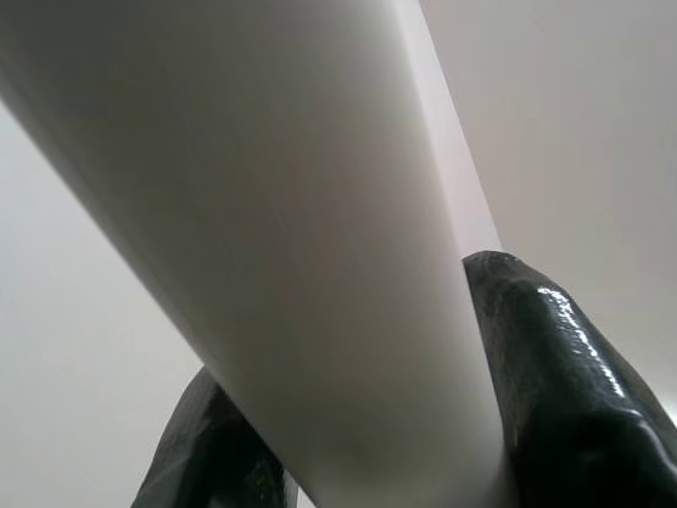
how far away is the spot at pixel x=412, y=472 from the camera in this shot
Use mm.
60
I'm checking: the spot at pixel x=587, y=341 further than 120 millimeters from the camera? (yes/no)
No
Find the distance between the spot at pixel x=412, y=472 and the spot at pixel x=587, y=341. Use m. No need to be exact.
0.03
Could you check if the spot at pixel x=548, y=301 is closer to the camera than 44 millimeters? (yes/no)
No
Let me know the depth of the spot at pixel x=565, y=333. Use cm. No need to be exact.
6
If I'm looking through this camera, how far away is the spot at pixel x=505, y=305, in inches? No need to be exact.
3
